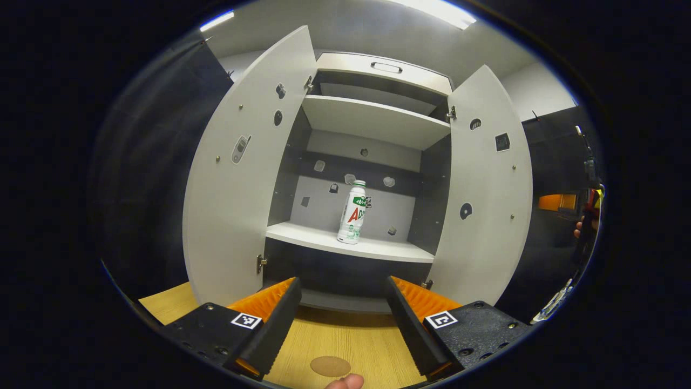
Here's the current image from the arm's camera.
**I need the actual distance from point [329, 225] to point [433, 104], not the on-screen one.
a) 66.1 centimeters b) 33.5 centimeters c) 130.5 centimeters**
a

**Camera-to-point [329, 225] range?
a) 64.6 centimeters b) 92.0 centimeters**
a

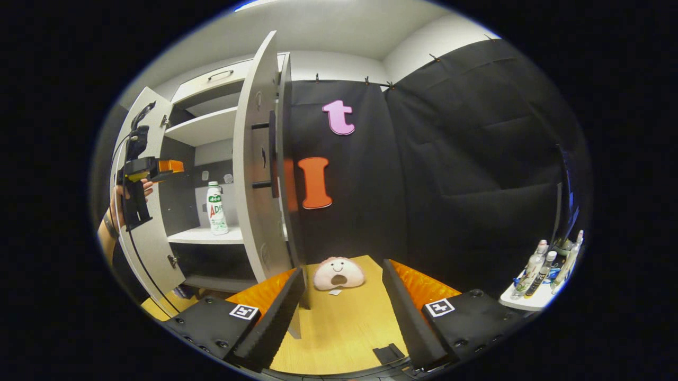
**I need the actual distance from point [230, 212] to point [243, 279], not the on-screen one.
a) 35.9 centimeters b) 17.5 centimeters**
a

**Camera-to-point [245, 241] range?
a) 19.2 centimeters b) 38.0 centimeters**
a

